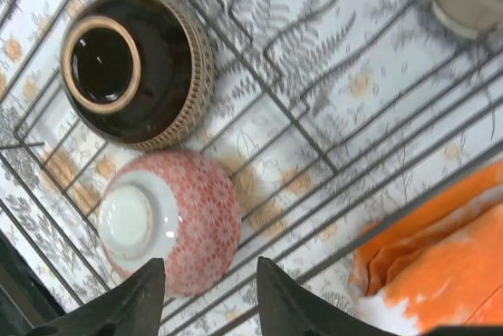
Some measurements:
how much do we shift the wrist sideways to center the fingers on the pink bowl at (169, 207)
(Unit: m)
left by 0.027
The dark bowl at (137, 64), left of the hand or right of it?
left
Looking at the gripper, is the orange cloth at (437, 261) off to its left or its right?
right
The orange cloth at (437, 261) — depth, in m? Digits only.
0.201
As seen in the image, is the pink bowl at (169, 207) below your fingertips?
no
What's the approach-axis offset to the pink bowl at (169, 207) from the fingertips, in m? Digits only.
0.071
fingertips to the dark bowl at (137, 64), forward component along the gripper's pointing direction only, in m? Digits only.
0.120
